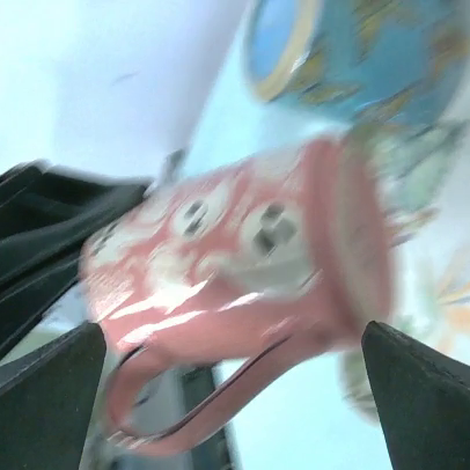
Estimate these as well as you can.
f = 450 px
Is the blue butterfly mug at pixel (351, 60) leftward or rightward of the gripper?
Right
Along the gripper's pointing direction, would the blue butterfly mug at pixel (351, 60) lie beyond a 4 inches advance? Yes or no?
Yes
What direction, left or right, puts the gripper in line with the mug handle at pixel (145, 364)?
Left
How much left-right adjustment before the fingers are lined up with the pink mug at pixel (256, 259)?
Right: 0.3 inches
How far away along the pointing direction is the pink mug at pixel (256, 259) from the gripper fingertips?
Roughly 0.6 inches
